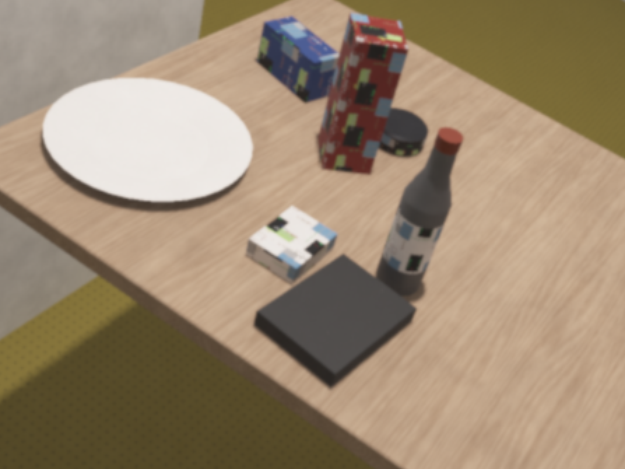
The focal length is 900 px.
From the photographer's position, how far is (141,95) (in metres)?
1.306

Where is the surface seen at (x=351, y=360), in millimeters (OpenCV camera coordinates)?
(44, 139, 997)

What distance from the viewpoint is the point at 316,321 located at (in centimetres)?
103.1

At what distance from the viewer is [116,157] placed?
1.205 metres

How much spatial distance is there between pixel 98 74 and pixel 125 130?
54.1cm

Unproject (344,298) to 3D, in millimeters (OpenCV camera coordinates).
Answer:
(38, 76, 1066)

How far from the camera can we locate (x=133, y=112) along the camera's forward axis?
4.214 ft

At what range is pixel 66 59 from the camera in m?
1.648

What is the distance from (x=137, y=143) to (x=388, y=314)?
0.426m

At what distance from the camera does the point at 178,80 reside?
1.373 meters

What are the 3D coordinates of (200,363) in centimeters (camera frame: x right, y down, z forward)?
(-24.1, 28.0, 201.0)

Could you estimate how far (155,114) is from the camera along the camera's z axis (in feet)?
4.241

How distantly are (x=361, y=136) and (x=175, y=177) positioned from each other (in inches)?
10.15

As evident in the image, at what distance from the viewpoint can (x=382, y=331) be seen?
103.9cm

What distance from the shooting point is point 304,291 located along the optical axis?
3.482 ft

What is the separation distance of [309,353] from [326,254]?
0.189m

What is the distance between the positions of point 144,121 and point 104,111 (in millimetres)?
55
